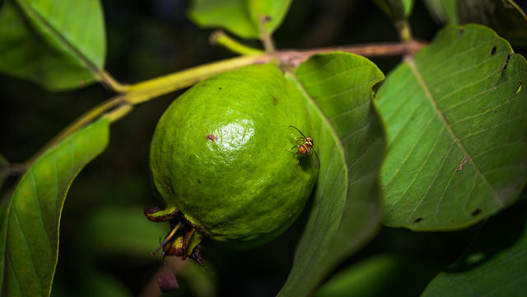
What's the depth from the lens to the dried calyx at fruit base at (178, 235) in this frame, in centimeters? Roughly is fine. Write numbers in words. Twenty-two centimetres.
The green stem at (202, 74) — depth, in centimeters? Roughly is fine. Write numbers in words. Twenty-four centimetres.
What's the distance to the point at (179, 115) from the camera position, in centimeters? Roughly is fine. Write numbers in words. Twenty centimetres.
